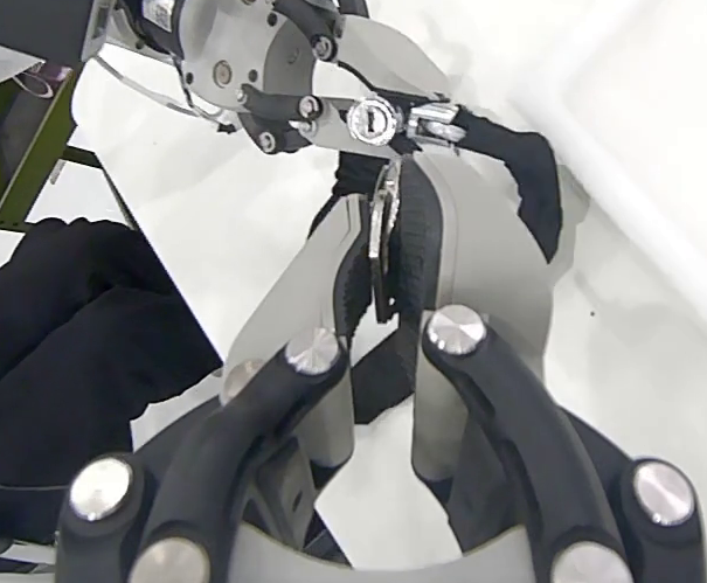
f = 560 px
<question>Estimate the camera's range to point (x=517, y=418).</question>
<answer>7.6 cm</answer>
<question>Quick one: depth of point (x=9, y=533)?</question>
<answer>77.8 cm</answer>
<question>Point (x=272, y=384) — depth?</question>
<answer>8.5 cm</answer>
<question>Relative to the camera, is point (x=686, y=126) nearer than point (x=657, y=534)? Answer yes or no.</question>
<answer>No</answer>
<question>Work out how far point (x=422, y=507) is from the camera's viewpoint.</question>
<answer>32.2 cm</answer>
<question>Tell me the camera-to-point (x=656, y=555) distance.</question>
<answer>6.8 cm</answer>
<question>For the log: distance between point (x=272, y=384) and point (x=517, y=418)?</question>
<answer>3.5 cm</answer>
